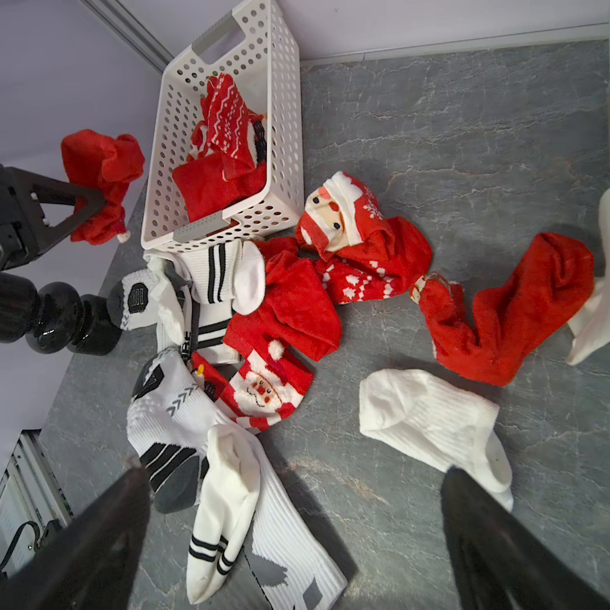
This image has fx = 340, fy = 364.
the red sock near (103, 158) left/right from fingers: left: 0.17 m
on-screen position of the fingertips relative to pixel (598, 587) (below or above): above
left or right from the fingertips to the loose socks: left
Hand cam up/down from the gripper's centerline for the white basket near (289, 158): up
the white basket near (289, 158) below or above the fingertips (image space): above
